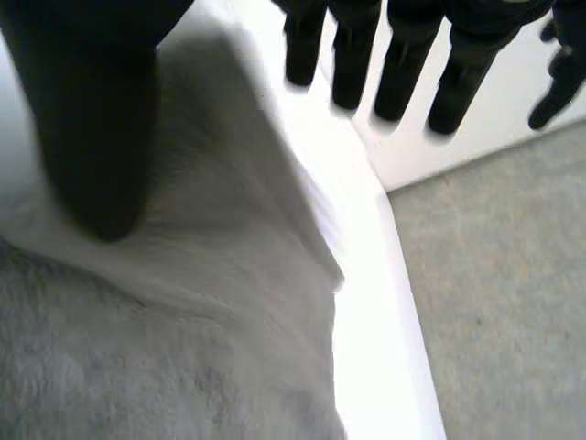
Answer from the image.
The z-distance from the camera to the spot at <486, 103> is 27.9 inches.
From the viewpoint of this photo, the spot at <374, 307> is 17.4 inches away.
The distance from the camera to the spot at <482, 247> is 27.4 inches.
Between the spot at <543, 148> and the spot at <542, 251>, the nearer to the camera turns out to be the spot at <542, 251>.
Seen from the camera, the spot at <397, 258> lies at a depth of 28.0 inches.
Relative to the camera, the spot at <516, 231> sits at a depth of 26.7 inches.
